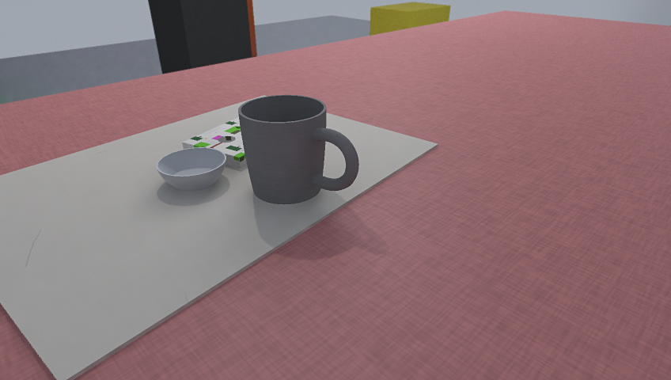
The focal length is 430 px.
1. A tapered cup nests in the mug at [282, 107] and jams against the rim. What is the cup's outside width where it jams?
6.6 cm
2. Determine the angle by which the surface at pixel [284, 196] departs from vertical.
7 deg
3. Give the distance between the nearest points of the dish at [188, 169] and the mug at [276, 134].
2.3 cm
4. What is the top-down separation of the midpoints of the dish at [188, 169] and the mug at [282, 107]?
8.5 cm
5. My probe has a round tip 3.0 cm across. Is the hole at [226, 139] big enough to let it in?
No
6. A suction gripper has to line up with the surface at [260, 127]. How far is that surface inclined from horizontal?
89 deg
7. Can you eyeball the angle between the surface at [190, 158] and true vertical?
28 deg
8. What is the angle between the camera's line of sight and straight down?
61 deg
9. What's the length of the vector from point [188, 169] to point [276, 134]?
12.8 cm
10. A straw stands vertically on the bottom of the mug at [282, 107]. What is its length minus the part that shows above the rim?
6.9 cm
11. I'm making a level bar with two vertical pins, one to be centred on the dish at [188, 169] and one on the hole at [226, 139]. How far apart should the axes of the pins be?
7.1 cm
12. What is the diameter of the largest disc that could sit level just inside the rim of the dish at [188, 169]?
5.7 cm
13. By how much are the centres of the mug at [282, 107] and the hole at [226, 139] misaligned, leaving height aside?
10.7 cm
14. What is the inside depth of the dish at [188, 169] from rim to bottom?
1.6 cm
